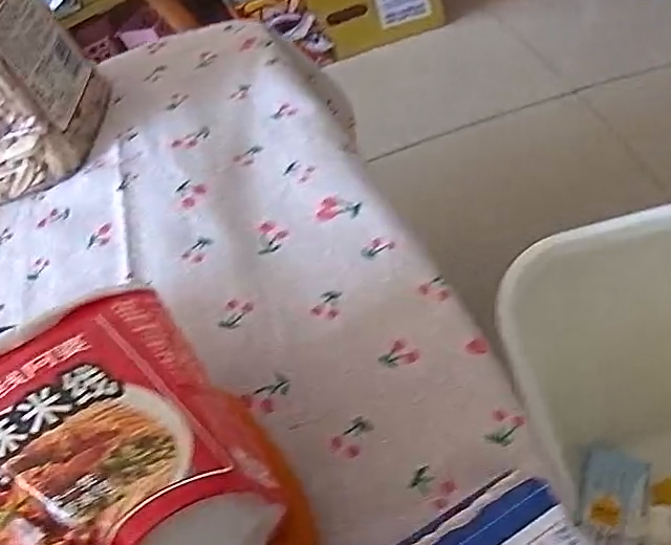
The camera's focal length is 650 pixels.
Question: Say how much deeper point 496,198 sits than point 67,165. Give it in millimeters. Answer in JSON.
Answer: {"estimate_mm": 347}

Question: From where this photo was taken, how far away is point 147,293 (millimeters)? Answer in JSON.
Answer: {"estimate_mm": 193}

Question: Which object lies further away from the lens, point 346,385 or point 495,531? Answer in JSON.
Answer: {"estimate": "point 346,385"}

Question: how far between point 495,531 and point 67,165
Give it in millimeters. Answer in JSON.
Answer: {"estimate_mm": 277}

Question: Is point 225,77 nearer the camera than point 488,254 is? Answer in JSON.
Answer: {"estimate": true}

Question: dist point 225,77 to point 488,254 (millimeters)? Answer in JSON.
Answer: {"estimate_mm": 362}

